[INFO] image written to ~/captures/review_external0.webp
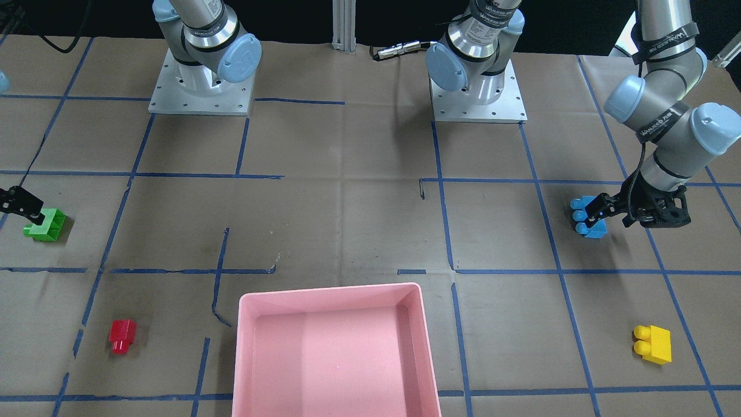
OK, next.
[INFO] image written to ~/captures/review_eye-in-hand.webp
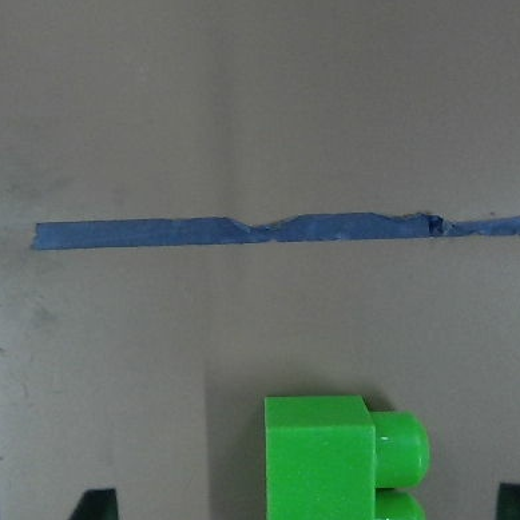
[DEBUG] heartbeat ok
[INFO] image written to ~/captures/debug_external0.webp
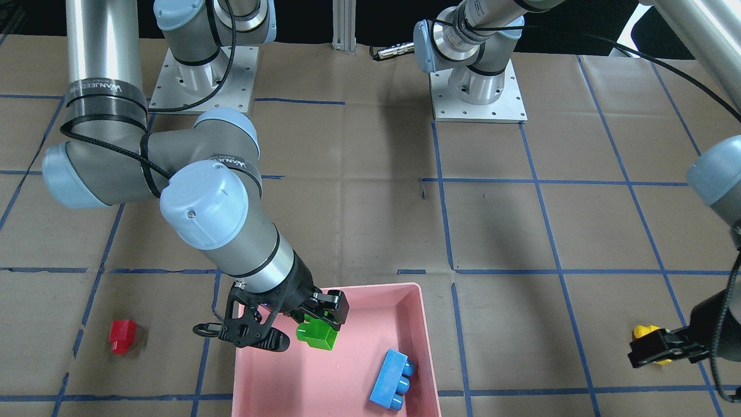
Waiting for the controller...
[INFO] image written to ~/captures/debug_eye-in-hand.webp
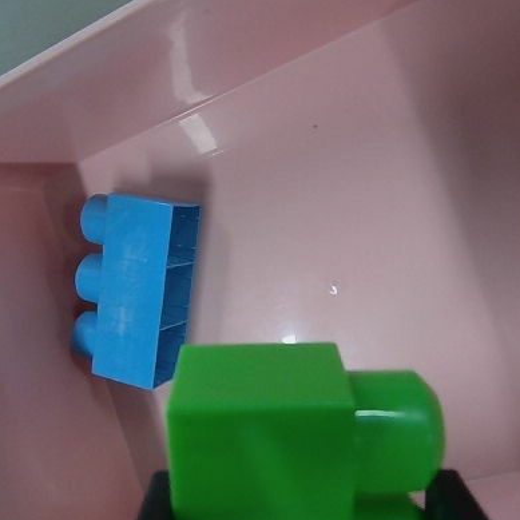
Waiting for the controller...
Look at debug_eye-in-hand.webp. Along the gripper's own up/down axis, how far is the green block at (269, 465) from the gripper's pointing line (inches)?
up: 0.8 in
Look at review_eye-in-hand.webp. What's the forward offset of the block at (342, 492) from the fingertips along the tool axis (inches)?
2.0 in
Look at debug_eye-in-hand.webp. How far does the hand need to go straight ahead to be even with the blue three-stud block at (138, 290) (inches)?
6.0 in
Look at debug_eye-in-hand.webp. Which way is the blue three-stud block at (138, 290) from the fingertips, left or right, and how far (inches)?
left: 2.8 in
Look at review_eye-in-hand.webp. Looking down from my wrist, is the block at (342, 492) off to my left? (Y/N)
N
